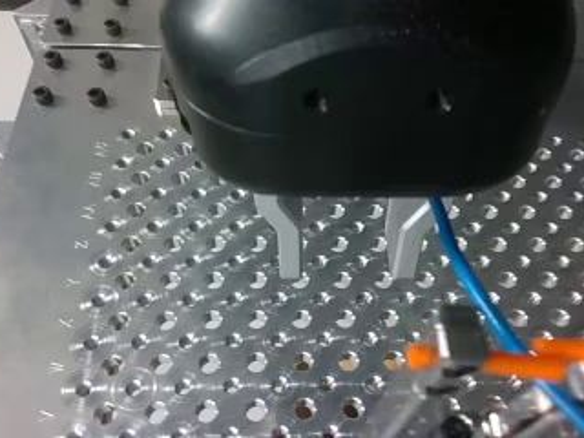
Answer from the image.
What's nearer the camera in this picture, point (x=256, y=351) or point (x=126, y=146)? Use a full sentence. -> Checking point (x=256, y=351) against point (x=126, y=146), the one with less depth is point (x=256, y=351).
Which sits in front relative to the camera, point (x=307, y=360) or point (x=95, y=145)? Use a full sentence. -> In the comparison between point (x=307, y=360) and point (x=95, y=145), the closer to the camera is point (x=307, y=360).
Give the depth of point (x=93, y=185) relative to the camera. No need to be exact. Use a full sentence. -> The range from the camera to point (x=93, y=185) is 11 inches.
Point (x=126, y=292) and point (x=453, y=338): which of them is farther from the lens? Use a full sentence. -> In this photo, of point (x=126, y=292) and point (x=453, y=338), the more distant one is point (x=126, y=292).
Say how far point (x=307, y=360) is from point (x=95, y=145). No need to be exact. Use a full sentence. -> The distance from point (x=307, y=360) to point (x=95, y=145) is 6 inches.
Distance of point (x=126, y=146) relative to point (x=93, y=185)? No need to be exact. Use a full sentence. -> The estimated distance from point (x=126, y=146) to point (x=93, y=185) is 1 inch.
